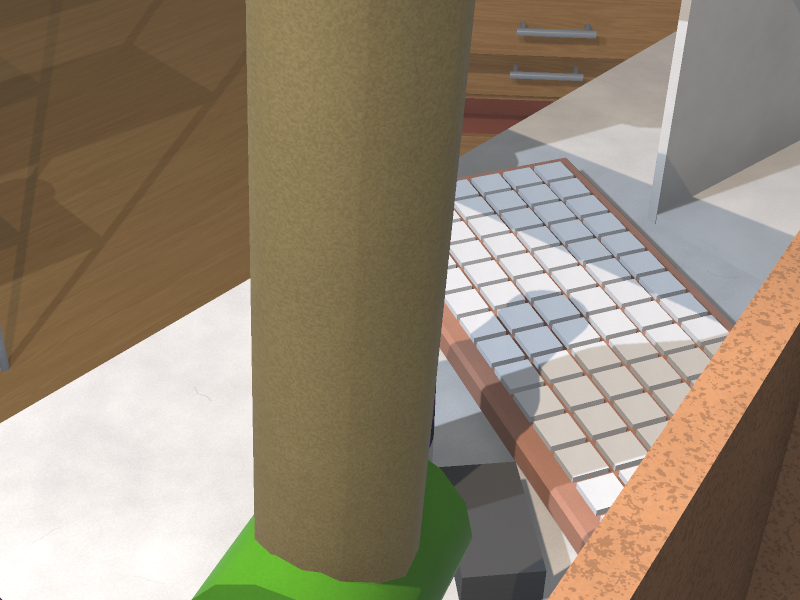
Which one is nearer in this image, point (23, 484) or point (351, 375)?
point (351, 375)

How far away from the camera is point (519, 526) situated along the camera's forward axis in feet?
1.521

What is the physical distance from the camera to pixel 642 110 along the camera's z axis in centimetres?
77.4

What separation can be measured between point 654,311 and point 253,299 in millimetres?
344

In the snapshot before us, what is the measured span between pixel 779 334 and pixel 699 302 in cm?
36.6

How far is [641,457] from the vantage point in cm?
49.3

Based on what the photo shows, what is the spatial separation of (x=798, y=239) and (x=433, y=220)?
75mm

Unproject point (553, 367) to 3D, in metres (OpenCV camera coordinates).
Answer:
(0.067, 0.030, 0.538)

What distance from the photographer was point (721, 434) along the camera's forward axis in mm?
204

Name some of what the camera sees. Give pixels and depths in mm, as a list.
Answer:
- block [497,535]: 460 mm

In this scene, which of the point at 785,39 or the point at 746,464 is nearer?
the point at 746,464

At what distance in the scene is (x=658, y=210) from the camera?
2.171 feet

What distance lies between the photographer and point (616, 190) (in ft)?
2.277

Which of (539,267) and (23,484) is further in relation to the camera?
(539,267)

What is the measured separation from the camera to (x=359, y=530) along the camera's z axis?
0.289 metres

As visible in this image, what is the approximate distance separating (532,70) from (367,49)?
1.743m

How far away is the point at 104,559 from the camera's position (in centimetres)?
46.8

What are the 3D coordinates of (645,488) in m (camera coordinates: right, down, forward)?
(0.039, 0.030, 0.193)
